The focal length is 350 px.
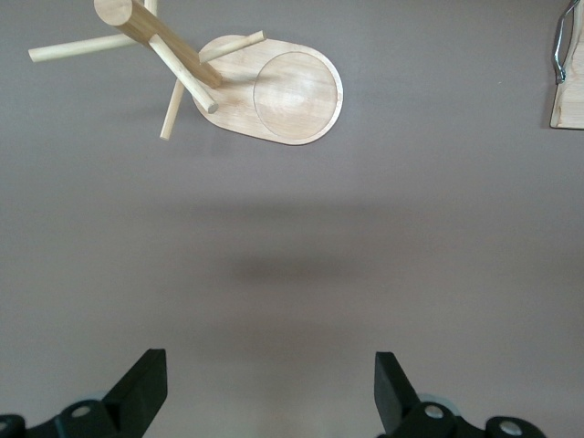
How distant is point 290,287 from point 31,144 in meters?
0.446

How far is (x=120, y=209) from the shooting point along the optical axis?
1.783 ft

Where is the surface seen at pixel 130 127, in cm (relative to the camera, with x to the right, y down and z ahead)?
(-24.0, -14.0, 51.5)

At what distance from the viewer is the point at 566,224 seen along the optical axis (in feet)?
1.813

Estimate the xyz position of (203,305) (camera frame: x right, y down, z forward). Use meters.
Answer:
(-0.151, 0.135, 0.581)

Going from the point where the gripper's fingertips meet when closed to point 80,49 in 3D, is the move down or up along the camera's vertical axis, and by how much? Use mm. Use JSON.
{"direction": "up", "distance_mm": 195}

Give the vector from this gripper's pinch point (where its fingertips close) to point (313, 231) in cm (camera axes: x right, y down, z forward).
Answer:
(4.0, -4.9, 38.9)

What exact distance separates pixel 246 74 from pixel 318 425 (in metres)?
0.605

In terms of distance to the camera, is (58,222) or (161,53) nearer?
(161,53)

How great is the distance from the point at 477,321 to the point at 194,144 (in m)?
0.541

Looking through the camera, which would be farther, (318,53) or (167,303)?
(167,303)

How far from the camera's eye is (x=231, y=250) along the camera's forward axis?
56.0cm

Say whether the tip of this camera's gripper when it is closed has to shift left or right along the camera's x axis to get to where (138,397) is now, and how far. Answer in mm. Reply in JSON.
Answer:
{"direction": "left", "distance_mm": 45}

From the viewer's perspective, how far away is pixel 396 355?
0.605 metres

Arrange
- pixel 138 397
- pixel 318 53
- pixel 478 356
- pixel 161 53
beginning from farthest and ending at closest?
1. pixel 478 356
2. pixel 318 53
3. pixel 161 53
4. pixel 138 397

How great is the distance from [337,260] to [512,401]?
0.422 metres

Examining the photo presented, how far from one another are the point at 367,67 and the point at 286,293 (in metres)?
0.363

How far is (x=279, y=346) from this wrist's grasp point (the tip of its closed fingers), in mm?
460

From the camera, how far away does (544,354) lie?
0.608 metres

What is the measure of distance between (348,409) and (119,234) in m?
0.494

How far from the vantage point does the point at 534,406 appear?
2.076 ft

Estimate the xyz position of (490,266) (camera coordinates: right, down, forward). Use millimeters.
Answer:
(317, 71, 569)

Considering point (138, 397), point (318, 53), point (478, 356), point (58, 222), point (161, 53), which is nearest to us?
point (138, 397)

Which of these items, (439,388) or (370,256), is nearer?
(370,256)

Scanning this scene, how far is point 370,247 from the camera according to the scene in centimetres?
56.0

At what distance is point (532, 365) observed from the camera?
0.613m

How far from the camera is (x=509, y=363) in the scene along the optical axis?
0.611 metres
